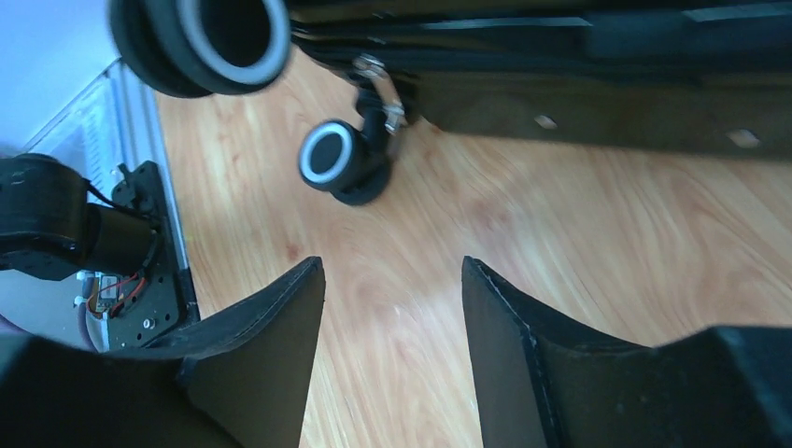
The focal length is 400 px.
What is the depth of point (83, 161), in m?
0.53
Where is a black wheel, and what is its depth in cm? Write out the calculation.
Pixel: (223, 37)
Endpoints: (162, 47), (289, 47)
Size in the image = 289 − 162 = 127 px
True size ≈ 5.2 cm
Distance from the camera = focal length × true size / size in the image = 400 × 5.2 / 127 = 16.4 cm
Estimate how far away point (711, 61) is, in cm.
13.4
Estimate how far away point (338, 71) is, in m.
0.23
